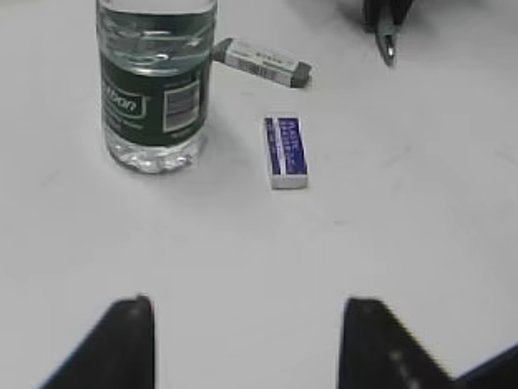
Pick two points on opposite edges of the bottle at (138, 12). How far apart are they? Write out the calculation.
True size ≈ 5.5 cm
Edges: (97, 12), (215, 12)
Size in pixels = 215 - 97 = 118 px
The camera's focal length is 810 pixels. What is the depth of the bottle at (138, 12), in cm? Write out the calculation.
Distance from the camera = focal length × true size / size in pixels = 810 × 5.5 / 118 = 37.8 cm
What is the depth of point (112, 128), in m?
0.434
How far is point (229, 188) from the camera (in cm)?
44.5
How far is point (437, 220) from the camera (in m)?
0.441
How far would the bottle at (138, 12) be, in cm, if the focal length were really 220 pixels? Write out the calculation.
Distance from the camera = focal length × true size / size in pixels = 220 × 5.5 / 118 = 10.3 cm
